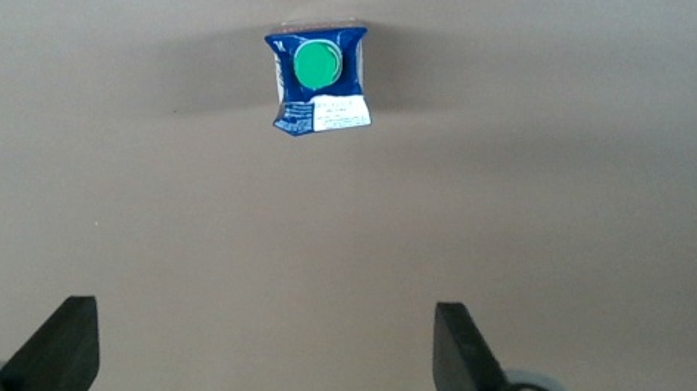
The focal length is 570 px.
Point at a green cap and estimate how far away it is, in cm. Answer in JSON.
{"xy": [316, 55], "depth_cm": 37.9}
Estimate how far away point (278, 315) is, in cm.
64.3
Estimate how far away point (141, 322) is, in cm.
64.8
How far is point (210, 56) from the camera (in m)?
0.587
